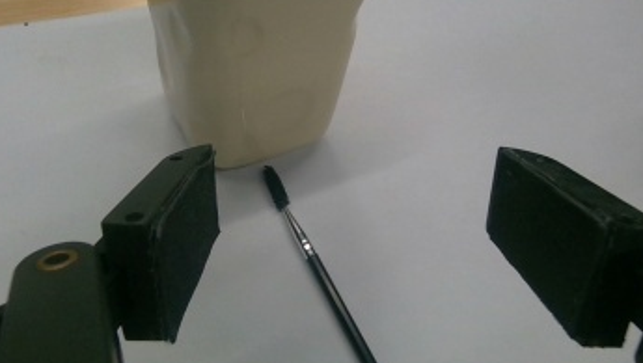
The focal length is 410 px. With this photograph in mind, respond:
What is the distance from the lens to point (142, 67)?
0.848 ft

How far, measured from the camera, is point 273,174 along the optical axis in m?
0.221

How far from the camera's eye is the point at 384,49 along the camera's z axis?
0.316 m

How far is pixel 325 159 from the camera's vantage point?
239mm

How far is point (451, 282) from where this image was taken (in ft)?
0.676

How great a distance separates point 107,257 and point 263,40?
10.8 cm

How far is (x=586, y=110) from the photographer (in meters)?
0.312

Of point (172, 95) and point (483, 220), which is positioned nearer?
point (172, 95)

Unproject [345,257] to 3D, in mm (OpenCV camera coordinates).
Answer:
(12, 38, 204)

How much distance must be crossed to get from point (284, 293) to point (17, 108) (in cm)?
18.5

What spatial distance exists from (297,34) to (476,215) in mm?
146

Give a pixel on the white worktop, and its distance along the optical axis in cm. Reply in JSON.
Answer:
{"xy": [478, 84], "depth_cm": 30.8}

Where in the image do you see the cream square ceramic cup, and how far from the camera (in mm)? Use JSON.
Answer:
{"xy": [250, 47], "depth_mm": 153}

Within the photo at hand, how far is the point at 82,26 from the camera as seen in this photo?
273mm

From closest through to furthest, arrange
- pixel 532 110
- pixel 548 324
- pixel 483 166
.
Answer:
1. pixel 548 324
2. pixel 483 166
3. pixel 532 110

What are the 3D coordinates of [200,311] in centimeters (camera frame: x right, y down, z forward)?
(-5.3, 5.7, 17.7)

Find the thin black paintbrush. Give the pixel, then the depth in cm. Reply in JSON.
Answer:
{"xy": [323, 274], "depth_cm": 19.4}

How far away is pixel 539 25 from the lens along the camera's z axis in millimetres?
381

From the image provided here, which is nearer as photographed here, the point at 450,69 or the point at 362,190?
the point at 362,190

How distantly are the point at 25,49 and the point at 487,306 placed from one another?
31.3 cm
